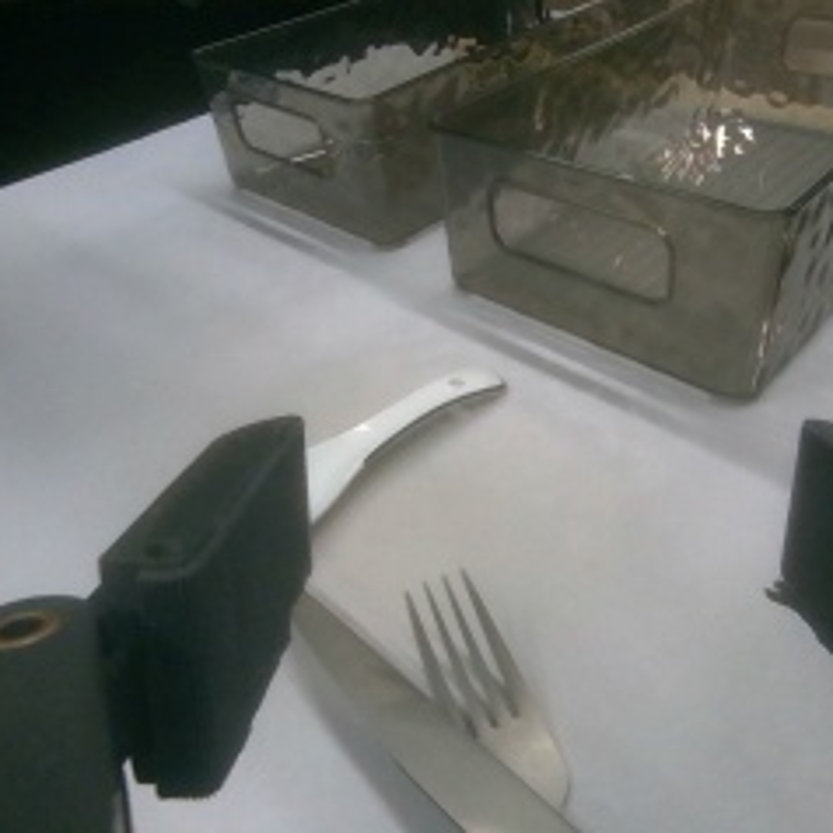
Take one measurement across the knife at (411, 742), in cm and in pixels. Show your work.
Physical size ≈ 1.6 cm
Endpoints: (397, 759), (439, 712)
Size in the image = √((439 - 397)² + (759 - 712)²) = 63 px
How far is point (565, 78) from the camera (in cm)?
36.0
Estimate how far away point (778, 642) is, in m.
0.205
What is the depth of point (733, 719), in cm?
19.0
